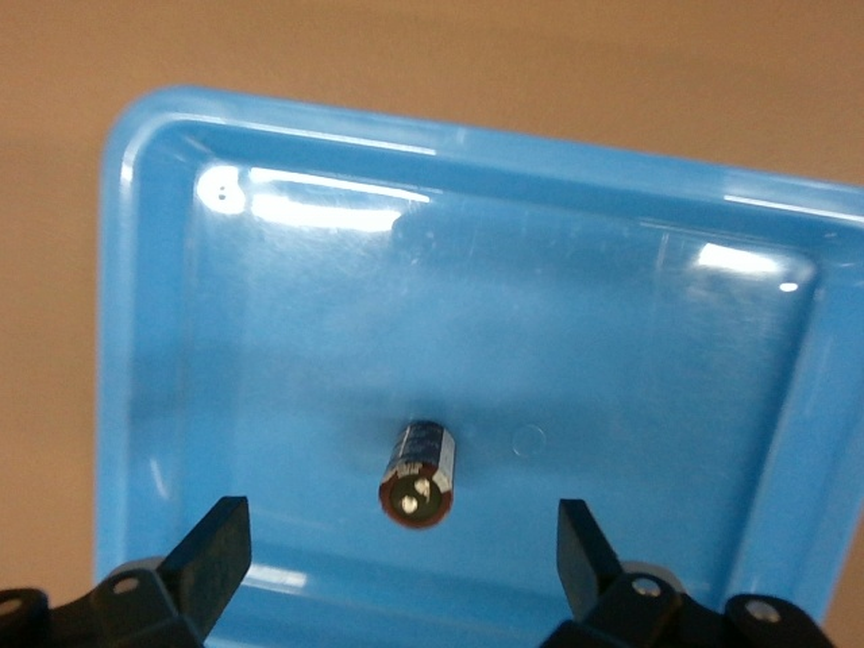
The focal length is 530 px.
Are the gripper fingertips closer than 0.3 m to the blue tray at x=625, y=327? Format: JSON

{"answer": true}

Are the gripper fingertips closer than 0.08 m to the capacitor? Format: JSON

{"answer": true}

